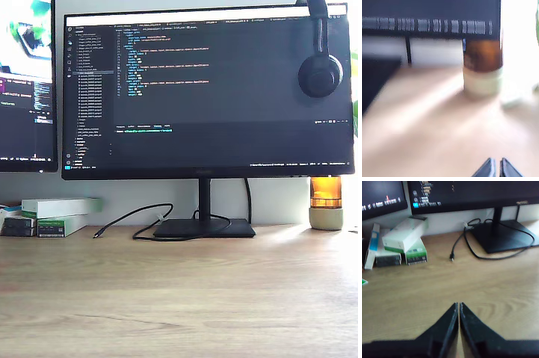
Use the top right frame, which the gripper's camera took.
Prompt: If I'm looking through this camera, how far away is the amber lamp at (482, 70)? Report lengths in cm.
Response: 43.2 centimetres

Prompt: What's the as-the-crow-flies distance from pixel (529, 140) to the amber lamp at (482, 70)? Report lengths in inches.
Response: 4.8 inches

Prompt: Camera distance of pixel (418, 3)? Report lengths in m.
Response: 0.360 metres

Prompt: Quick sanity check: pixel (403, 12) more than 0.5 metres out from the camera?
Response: no

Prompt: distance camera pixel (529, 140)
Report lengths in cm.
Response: 36.8 centimetres

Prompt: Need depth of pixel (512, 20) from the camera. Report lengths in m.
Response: 0.483 metres

